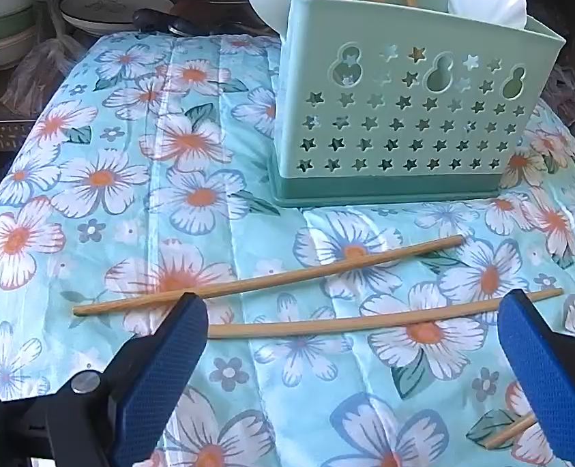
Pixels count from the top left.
How far is the green star-punched caddy near (407, 109) from me, looking through this camera (centimeters)? Digits only.
Answer:
24.2
Tell me the distance from the viewpoint to the point at (385, 33). Answer in centimeters. Digits only.
Answer:
20.1
Along the viewing direction, how far away is the point at (284, 354) (centimeters)? Digits only.
Answer:
20.6
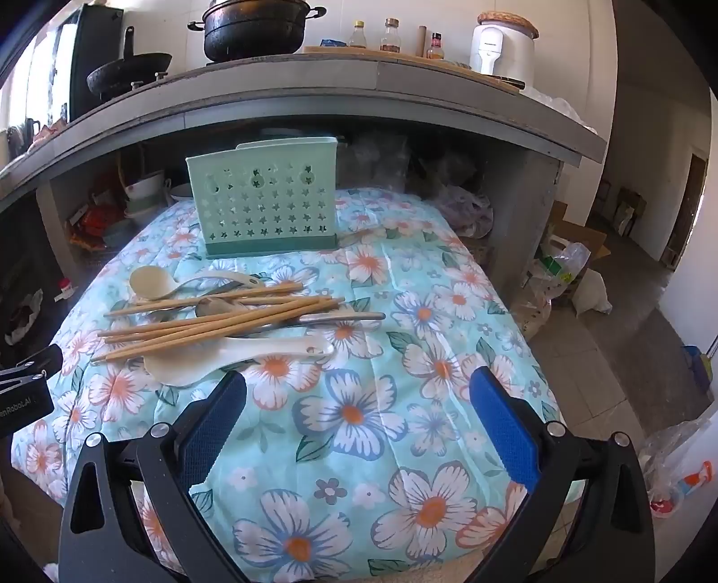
How far is the point at (382, 195) from me, looking through this camera (centimeters)? Digits only.
Answer:
54.0
Tell me the distance from the viewpoint to the floral cloth near (359, 417). Answer in centimeters. Digits only.
Answer:
18.1
Along the viewing direction, how far away is the point at (439, 204) (centimeters)? Digits only.
Answer:
69.5
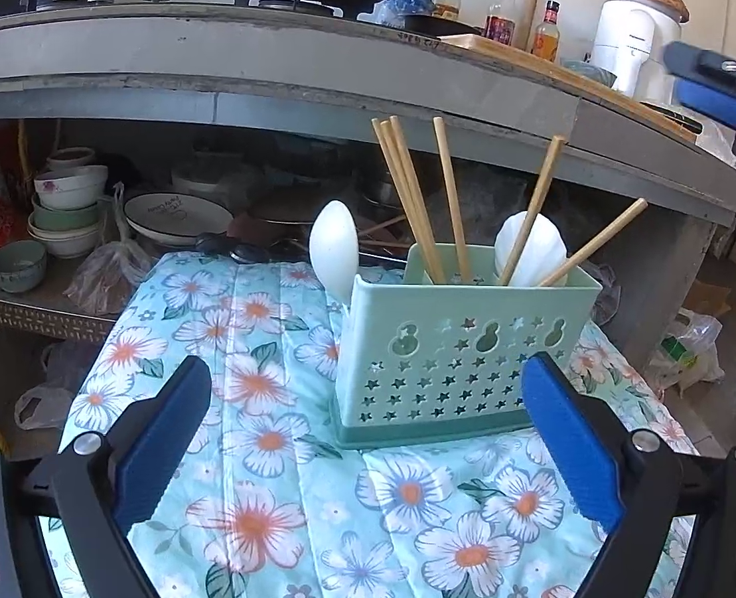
How far is the white kettle near (631, 32) from me, looking through this camera (centimeters)? Digits only.
Answer:
59.8
Tell me the distance from the viewpoint to the grey counter near (232, 52). Answer in centimeters. Digits only.
Answer:
29.1
Along the viewing direction, how far away is the floral cloth near (298, 523) (centimeters)? Digits only.
Answer:
22.7
